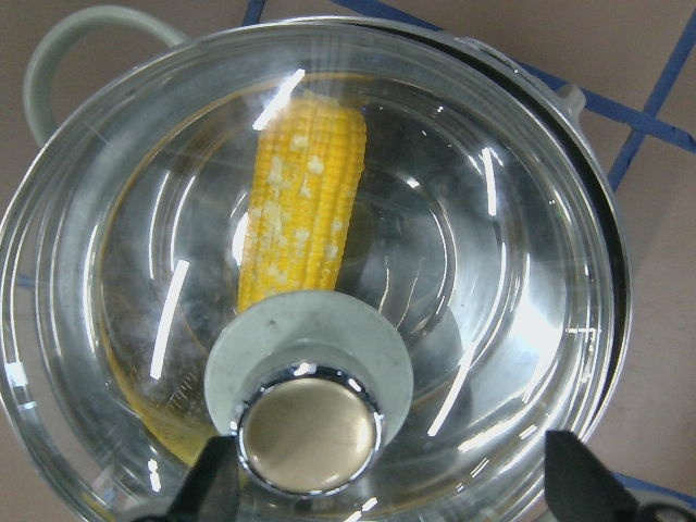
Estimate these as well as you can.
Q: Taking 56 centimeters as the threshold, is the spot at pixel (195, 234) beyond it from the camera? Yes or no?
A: no
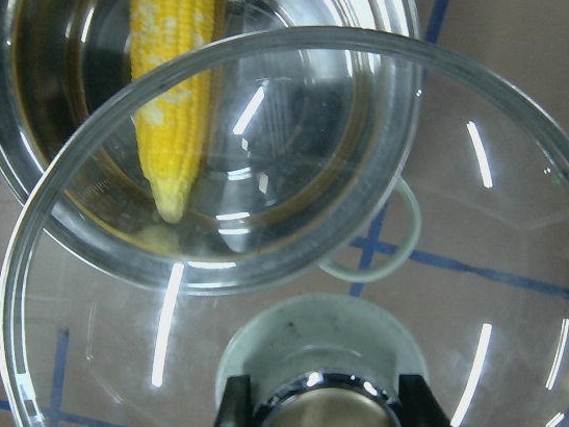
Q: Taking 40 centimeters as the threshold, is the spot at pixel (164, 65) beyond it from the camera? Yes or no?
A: no
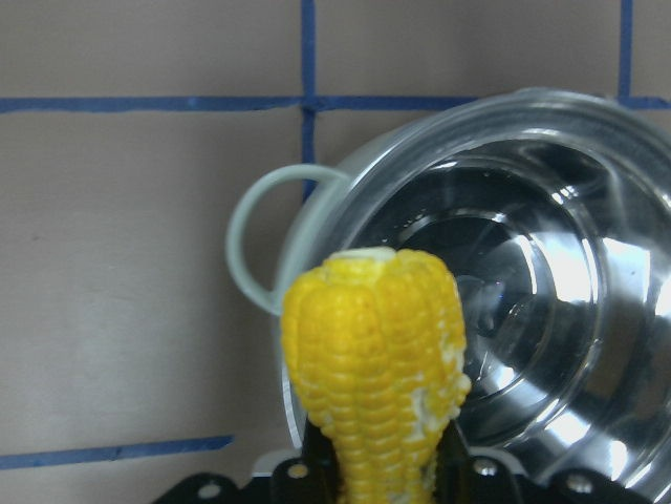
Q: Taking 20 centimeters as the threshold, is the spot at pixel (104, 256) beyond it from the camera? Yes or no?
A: yes
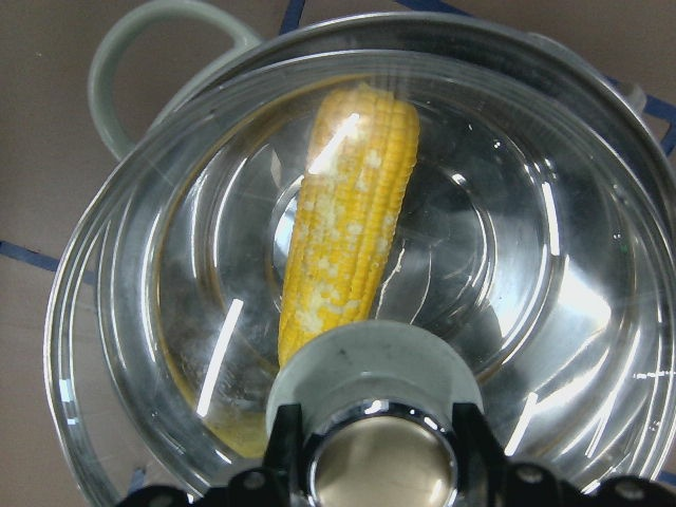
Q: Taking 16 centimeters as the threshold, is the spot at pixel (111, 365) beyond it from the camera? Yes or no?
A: yes
